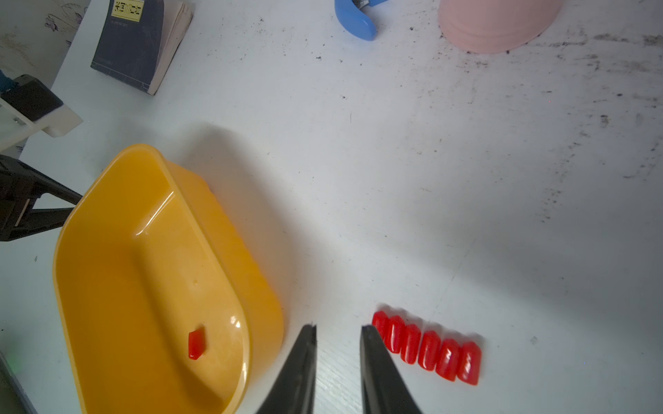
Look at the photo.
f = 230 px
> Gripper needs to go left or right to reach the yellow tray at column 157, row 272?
Left.
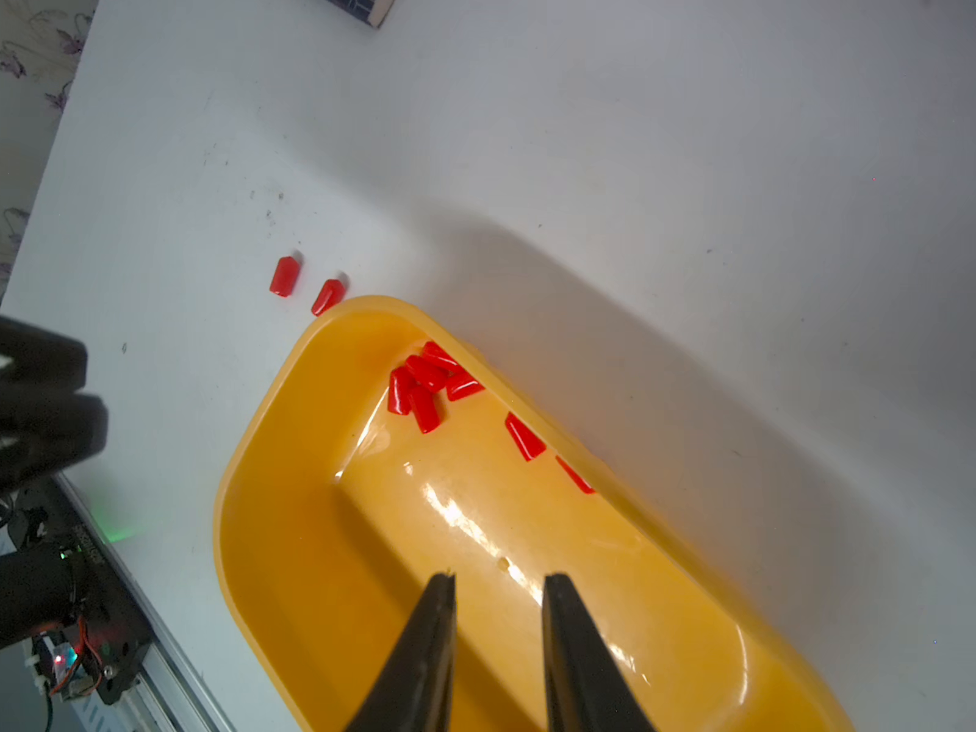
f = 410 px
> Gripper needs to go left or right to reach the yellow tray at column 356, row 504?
Left.
